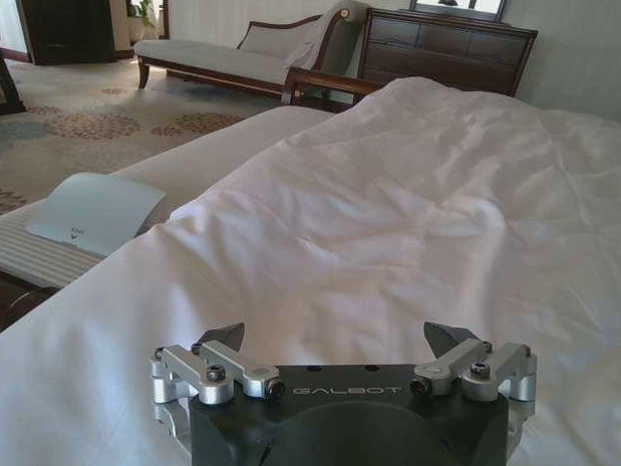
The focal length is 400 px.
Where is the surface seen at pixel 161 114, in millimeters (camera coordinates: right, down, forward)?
(-1065, -840, 2833)

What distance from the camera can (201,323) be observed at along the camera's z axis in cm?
26.2

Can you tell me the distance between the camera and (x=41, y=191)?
1715mm

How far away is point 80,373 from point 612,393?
14.45 inches

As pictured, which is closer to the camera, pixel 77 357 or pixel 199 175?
pixel 77 357

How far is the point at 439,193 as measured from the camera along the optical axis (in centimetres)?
58.8

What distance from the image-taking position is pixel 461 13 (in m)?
3.043

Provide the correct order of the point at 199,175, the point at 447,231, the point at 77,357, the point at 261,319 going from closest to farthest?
the point at 77,357, the point at 261,319, the point at 447,231, the point at 199,175

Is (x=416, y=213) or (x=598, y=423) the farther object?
(x=416, y=213)

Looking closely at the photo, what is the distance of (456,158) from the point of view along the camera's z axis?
0.728 metres

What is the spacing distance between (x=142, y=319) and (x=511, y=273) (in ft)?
1.114

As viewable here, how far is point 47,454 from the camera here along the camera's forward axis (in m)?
0.187

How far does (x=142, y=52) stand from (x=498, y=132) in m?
3.223

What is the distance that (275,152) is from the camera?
0.545 metres

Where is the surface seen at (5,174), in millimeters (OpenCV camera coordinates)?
(-1388, -267, 1803)

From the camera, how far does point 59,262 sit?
23.14 inches

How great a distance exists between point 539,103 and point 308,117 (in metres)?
2.457

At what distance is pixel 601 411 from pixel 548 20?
136.00 inches

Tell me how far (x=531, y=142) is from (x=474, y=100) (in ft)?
1.562

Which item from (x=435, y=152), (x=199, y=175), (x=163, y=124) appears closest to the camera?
(x=435, y=152)

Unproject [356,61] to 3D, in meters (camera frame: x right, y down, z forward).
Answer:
(0.368, -1.362, 3.161)

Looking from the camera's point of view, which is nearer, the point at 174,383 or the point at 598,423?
the point at 174,383

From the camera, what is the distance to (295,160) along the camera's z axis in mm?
521
